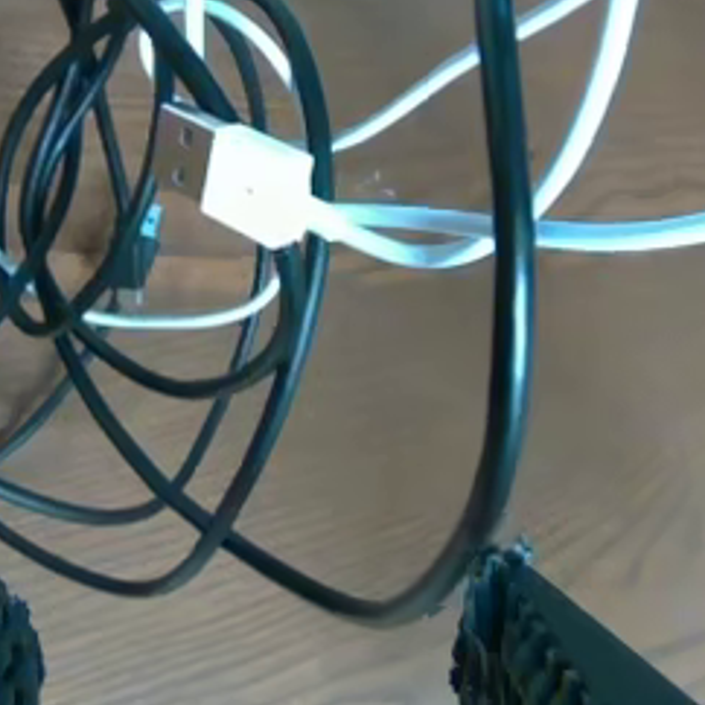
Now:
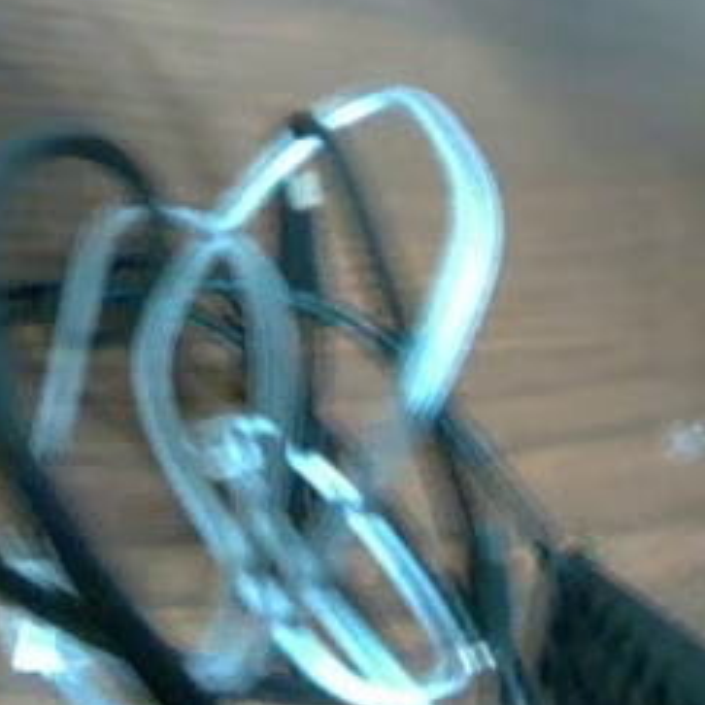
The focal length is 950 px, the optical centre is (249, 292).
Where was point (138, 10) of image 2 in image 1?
out of view
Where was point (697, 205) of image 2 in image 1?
[321, 25]
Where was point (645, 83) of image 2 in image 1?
out of view
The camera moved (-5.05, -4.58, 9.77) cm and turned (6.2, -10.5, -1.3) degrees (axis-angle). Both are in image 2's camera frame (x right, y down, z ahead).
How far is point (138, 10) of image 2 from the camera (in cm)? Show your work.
Match in image 1: out of view, so can't triangulate
Depth ≈ 27.3 cm
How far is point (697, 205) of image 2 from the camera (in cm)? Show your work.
Match in image 1: (321, 25)
Lens distortion: small
Without the rotation = (321, 25) rotated by (-6.2, 10.5, 1.3) degrees = (502, 130)
Shift in x = 502 − 697 = -195 px
Pixels from centre = 502 − 249 = 253 px
Depth = (focal length × move right − pixels from centre × move ahead) ÷ shift = (950 × (-5.05) − 253 × 9.77) ÷ (-195) = (-4797.5 − 2471.81) ÷ (-195) = -7269.31 ÷ (-195) = 37.3 cm
